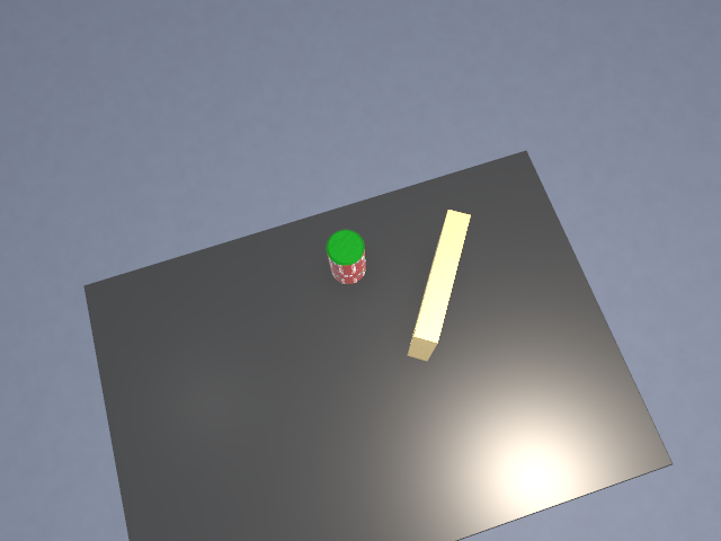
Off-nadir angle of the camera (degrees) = 18
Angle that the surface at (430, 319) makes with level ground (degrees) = 0
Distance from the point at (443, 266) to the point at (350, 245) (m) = 0.171
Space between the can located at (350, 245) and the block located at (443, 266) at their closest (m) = 0.118
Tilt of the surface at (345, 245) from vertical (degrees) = 90
